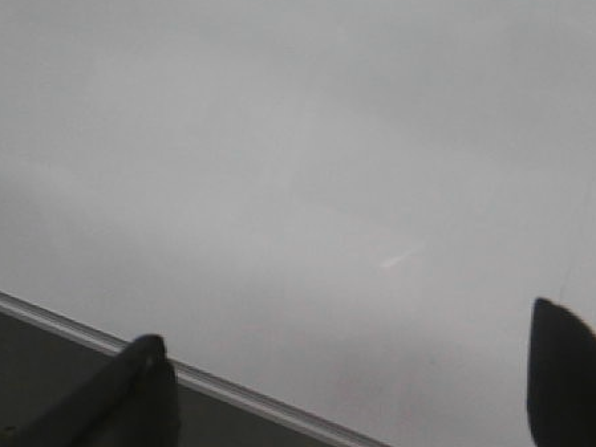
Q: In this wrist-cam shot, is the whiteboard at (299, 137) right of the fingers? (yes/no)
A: No
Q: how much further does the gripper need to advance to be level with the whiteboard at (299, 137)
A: 21.0cm
